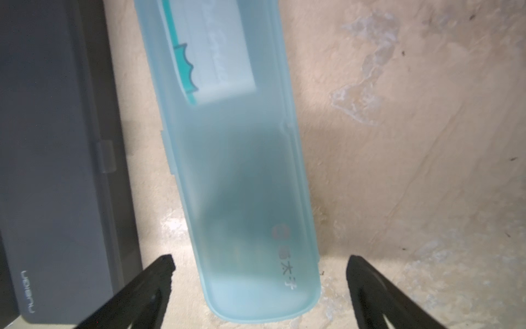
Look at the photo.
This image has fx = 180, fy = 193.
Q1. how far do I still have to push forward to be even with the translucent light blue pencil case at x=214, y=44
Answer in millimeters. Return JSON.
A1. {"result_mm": 51}

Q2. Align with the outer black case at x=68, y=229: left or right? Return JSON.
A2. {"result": "left"}

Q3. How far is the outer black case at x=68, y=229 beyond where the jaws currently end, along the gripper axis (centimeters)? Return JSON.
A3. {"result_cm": 2}

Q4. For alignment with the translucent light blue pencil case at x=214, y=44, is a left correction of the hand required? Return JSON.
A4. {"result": true}

